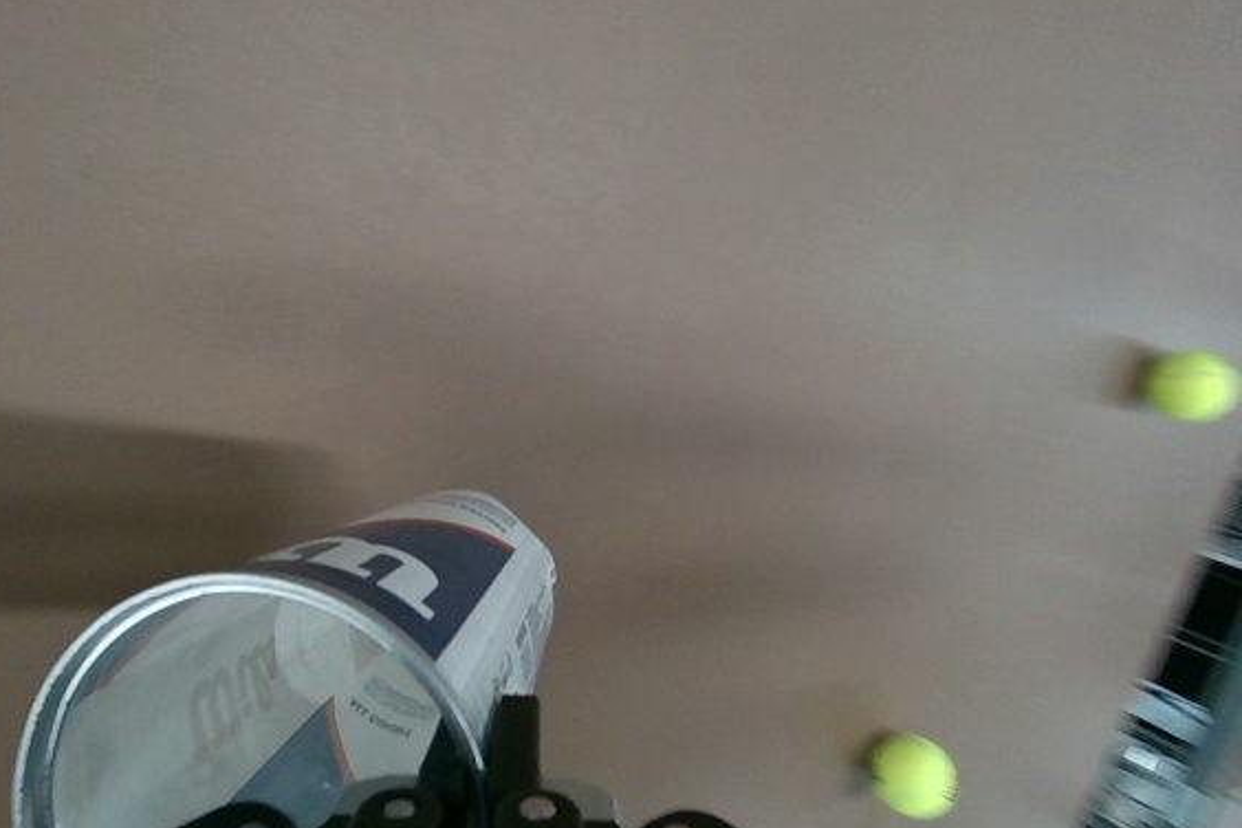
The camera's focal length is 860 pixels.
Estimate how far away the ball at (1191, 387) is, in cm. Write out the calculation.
True size ~ 6.6 cm
Edge pixels: (1191, 351), (1191, 421)
Apparent size = 421 - 351 = 70 px
Depth = focal length * true size / apparent size = 860 * 6.6 / 70 = 81.1 cm
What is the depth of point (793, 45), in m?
0.457
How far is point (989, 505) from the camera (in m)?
0.744
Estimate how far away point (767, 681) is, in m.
0.641
